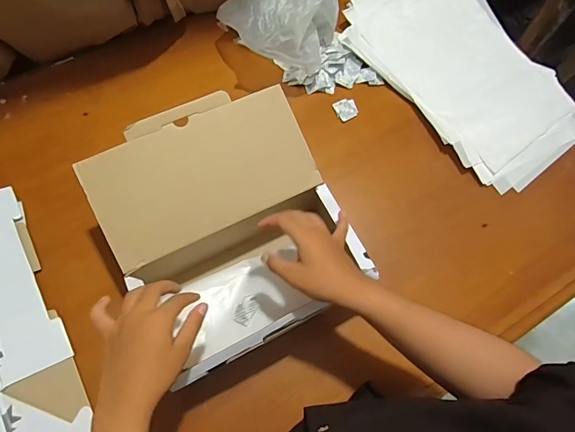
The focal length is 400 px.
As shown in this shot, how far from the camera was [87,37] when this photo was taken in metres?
0.625

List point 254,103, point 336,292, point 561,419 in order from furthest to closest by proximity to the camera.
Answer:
1. point 254,103
2. point 336,292
3. point 561,419

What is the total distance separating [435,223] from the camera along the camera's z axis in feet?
2.096

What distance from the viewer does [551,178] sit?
0.669 metres

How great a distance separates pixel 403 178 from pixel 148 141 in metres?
0.402

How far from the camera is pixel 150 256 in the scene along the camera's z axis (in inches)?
19.30

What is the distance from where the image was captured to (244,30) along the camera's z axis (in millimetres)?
622

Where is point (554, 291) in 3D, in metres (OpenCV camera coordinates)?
(0.410, 0.116, 0.613)

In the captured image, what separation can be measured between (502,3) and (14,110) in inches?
64.84

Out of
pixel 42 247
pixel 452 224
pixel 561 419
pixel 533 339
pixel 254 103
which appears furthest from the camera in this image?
pixel 533 339

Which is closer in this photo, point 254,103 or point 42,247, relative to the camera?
point 254,103

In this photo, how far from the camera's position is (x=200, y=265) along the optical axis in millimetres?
592

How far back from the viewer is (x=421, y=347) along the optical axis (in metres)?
0.379

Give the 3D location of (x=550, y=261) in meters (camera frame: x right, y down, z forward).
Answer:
(0.413, 0.071, 0.627)

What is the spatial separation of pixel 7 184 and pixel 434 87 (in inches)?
27.43

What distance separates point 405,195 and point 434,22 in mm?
338

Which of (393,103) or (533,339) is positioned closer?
(393,103)

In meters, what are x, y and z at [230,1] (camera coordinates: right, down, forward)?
(-0.095, -0.354, 0.659)

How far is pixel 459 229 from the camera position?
63.2 centimetres

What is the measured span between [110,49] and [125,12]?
0.087 metres

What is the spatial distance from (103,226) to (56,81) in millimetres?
355

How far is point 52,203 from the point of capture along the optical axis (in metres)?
0.595
